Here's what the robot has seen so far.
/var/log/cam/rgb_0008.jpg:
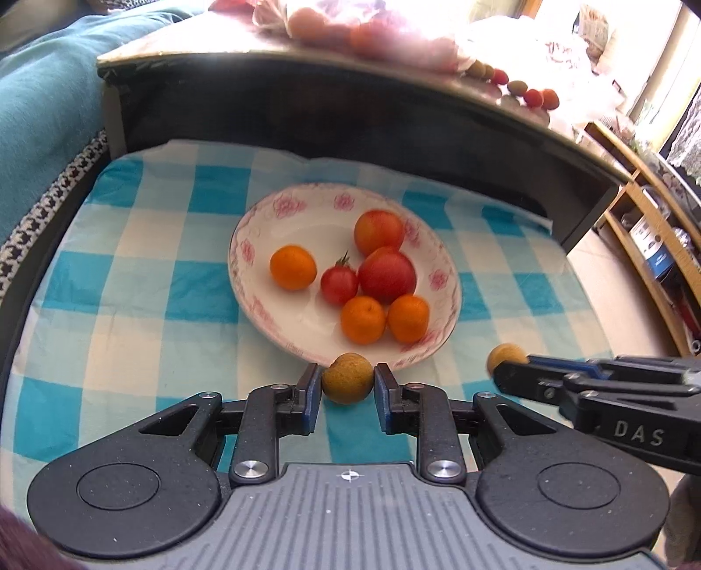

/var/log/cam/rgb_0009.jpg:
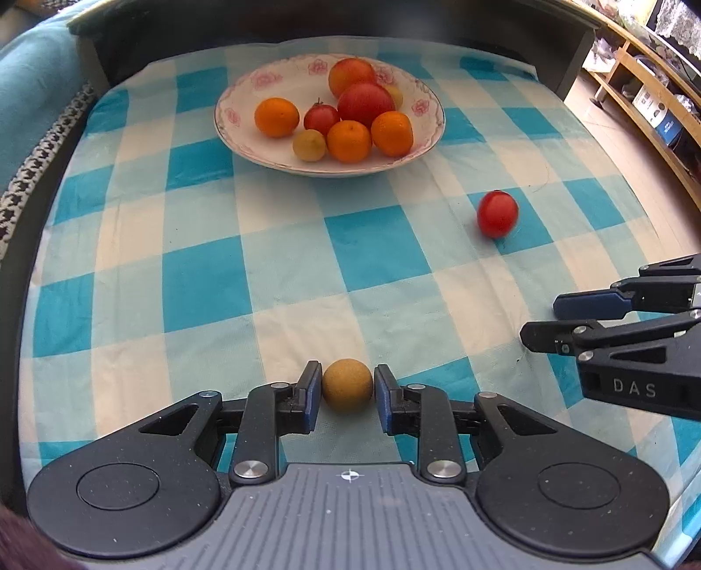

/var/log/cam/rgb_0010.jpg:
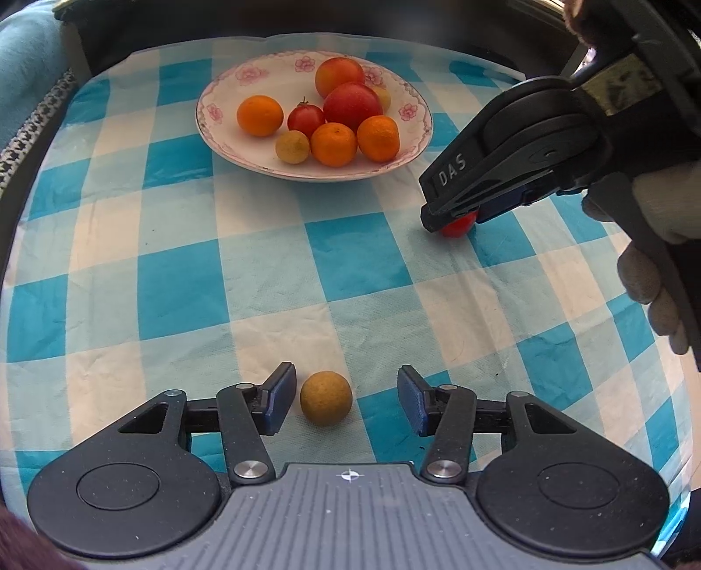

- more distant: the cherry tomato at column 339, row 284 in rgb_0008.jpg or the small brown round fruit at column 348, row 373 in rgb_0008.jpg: cherry tomato
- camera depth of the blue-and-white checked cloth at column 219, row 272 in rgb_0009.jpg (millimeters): 193
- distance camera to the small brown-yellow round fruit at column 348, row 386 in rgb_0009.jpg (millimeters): 143
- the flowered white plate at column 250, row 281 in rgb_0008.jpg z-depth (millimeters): 230
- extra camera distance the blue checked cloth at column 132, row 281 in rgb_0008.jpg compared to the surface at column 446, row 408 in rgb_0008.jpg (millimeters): 127
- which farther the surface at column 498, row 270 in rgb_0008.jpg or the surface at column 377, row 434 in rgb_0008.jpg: surface at column 498, row 270 in rgb_0008.jpg
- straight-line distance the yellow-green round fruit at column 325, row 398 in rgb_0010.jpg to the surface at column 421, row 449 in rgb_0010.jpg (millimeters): 63
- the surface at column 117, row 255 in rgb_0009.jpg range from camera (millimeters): 189
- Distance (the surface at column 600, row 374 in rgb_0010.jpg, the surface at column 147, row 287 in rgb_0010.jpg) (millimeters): 325
